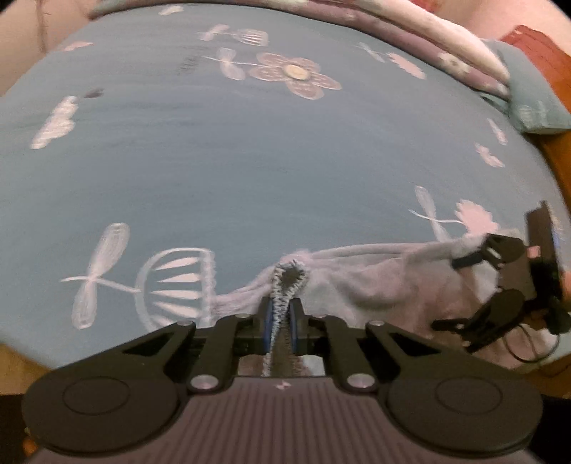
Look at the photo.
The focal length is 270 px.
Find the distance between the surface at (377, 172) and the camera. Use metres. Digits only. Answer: 0.366
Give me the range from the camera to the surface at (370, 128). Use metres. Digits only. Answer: 0.413
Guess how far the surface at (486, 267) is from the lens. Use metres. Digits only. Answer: 0.320
